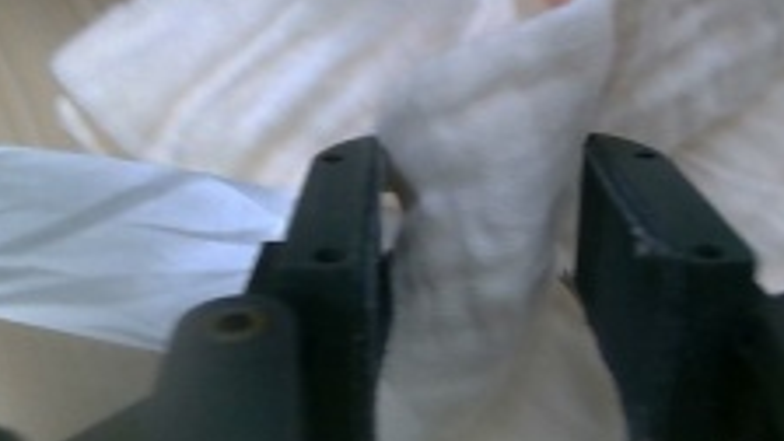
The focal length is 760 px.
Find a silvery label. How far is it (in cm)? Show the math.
Pixel: (26, 236)
Endpoints: (22, 324), (51, 151)
Span in pixels = √((51 − 22)² + (324 − 151)²) = 175 px
Actual span ≈ 3.3 cm
Distance from the camera = focal length × actual span / span in pixels = 760 × 3.3 / 175 = 14.3 cm
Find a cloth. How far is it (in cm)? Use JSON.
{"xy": [498, 169], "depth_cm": 9.5}
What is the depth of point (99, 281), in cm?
13.3
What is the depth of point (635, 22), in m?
0.11
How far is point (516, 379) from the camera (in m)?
0.10
